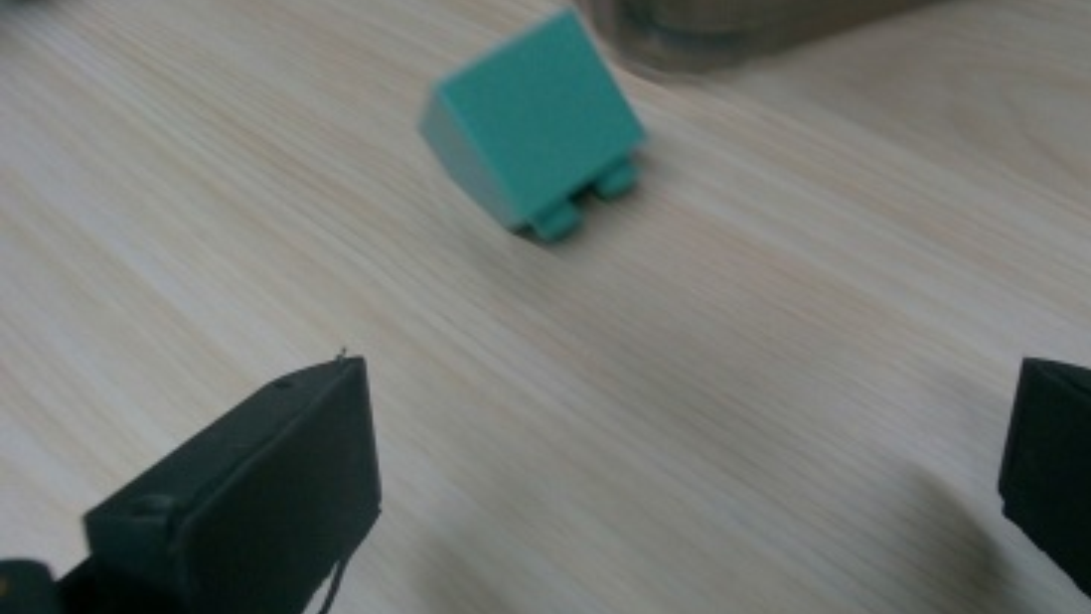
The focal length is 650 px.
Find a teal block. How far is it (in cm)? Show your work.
Location: (535, 117)
Endpoints: (459, 185), (619, 87)
Apparent span = sqrt((619 - 459)**2 + (185 - 87)**2) = 188 px
Physical span ~ 3.9 cm
Distance = focal length * physical span / apparent span = 650 * 3.9 / 188 = 13.5 cm
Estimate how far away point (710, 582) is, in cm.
10.0
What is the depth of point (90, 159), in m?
0.16
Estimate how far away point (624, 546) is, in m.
0.10
